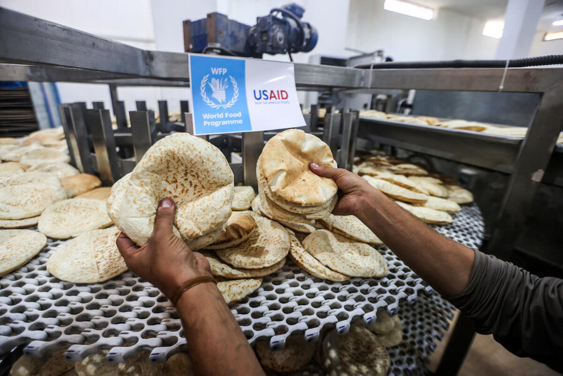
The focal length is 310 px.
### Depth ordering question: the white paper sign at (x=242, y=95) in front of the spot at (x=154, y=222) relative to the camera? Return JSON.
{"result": false}

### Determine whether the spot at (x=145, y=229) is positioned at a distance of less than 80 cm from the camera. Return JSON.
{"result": true}

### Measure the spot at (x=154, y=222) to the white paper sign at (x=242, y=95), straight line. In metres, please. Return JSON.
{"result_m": 0.396}

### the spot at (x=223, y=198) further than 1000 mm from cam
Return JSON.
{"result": false}

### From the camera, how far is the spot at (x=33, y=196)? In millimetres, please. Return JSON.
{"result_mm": 908}

